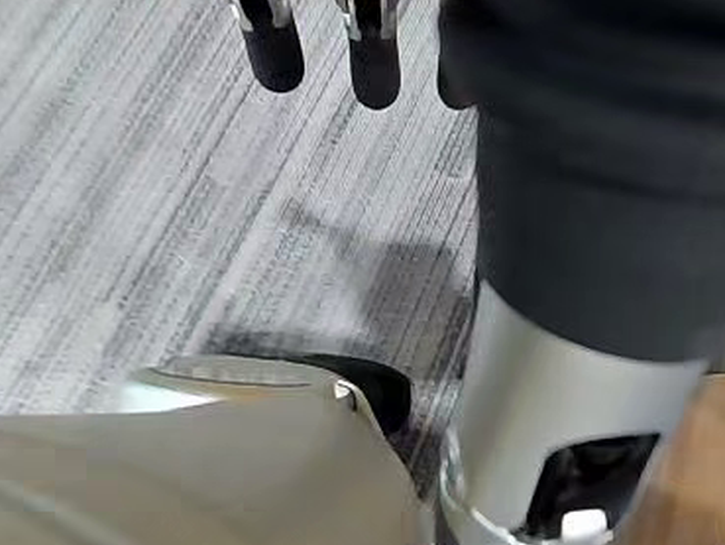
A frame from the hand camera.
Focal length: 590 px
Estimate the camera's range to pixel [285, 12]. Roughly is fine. Roughly 16 cm
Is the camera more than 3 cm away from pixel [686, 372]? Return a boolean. True
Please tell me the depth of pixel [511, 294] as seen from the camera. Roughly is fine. Roughly 7 cm
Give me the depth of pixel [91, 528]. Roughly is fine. Roughly 10 cm
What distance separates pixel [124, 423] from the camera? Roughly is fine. Roughly 15 cm
